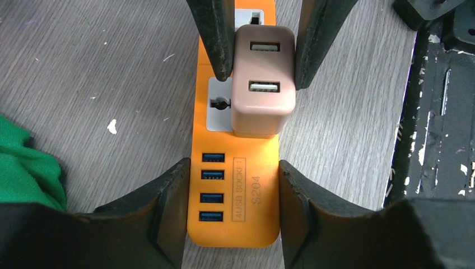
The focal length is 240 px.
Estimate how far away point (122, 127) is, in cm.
16.7
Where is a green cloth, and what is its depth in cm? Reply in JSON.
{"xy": [30, 169], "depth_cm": 13.8}
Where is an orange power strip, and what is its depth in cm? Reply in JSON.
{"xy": [233, 204], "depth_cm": 12.5}
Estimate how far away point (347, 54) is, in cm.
18.4
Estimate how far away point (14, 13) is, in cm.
18.8
